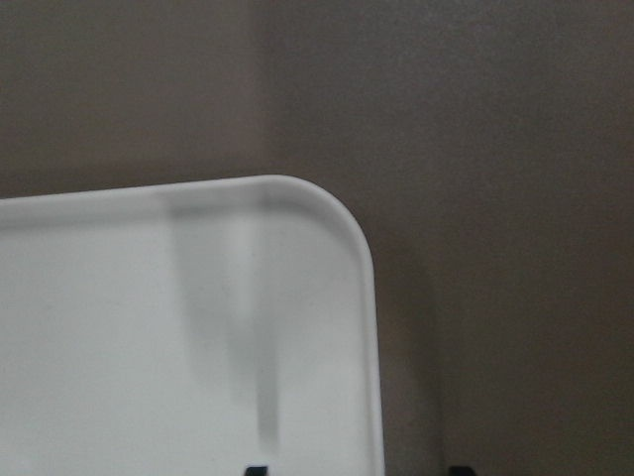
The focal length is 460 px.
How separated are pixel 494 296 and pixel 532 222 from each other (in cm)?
3.0

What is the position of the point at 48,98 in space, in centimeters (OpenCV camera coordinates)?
(-11.8, -6.0, 20.0)

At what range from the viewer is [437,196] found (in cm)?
17.0

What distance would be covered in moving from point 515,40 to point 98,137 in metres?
0.17

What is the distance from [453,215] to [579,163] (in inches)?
1.83

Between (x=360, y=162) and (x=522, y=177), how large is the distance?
0.06 metres

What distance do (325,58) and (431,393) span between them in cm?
13.4

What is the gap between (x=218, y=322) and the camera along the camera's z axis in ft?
0.61

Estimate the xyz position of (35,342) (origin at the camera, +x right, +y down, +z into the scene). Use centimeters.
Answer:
(-12.1, 4.6, 19.6)

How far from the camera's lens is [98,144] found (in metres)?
0.20

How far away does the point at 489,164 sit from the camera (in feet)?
0.55

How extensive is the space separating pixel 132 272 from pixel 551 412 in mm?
170

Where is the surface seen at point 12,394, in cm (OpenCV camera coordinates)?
(-13.3, 6.9, 19.8)

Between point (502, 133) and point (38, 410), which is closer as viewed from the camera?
point (502, 133)

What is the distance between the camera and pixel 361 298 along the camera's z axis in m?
0.18

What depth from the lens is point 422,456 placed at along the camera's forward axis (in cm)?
17.4

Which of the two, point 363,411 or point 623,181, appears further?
point 363,411

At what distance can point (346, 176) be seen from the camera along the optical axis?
0.576 feet

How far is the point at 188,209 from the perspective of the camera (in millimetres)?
185

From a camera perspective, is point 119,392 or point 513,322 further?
point 119,392

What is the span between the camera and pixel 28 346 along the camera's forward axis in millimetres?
196
